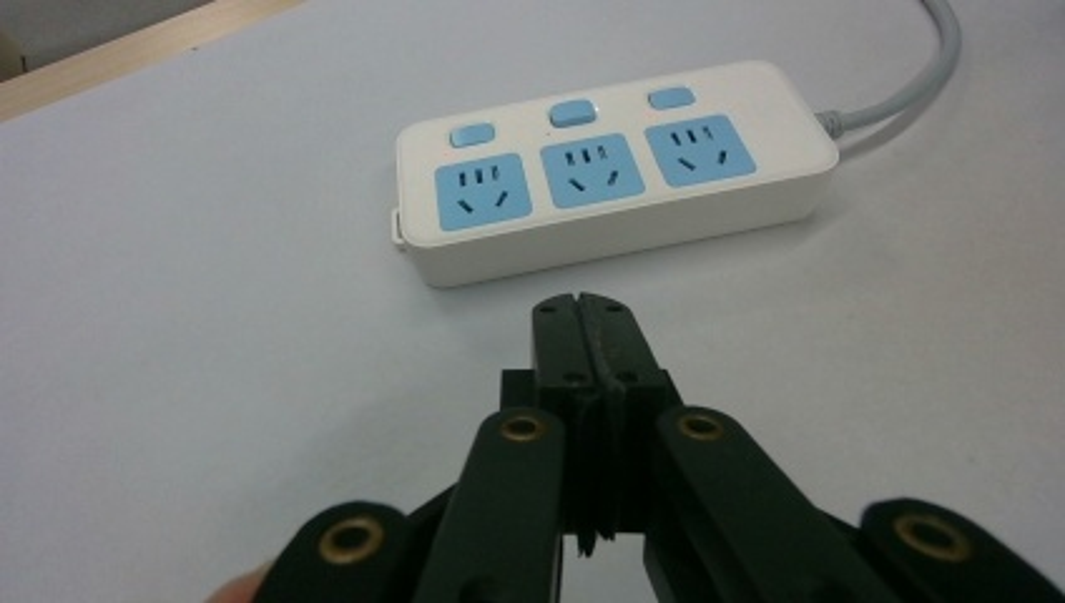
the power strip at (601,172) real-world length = 17.0 centimeters
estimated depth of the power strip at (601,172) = 20.6 centimeters
